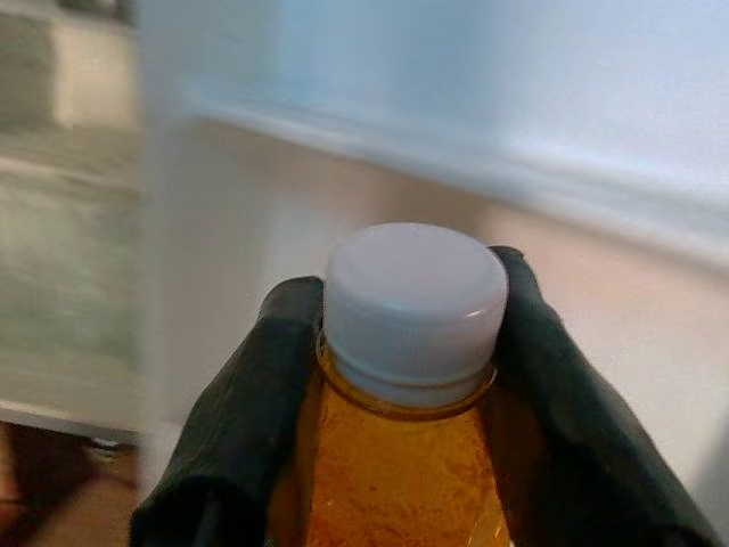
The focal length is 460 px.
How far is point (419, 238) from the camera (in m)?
0.078
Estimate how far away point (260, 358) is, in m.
0.064
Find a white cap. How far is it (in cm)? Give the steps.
Position in the image: (416, 291)
Edge pixels: (324, 300), (497, 328)
Apparent span = √((497 − 324)² + (328 − 300)²) = 175 px
Real span ≈ 2.5 cm
Distance = focal length × real span ÷ apparent span = 460 × 2.5 ÷ 175 = 6.6 cm
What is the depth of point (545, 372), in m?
0.061
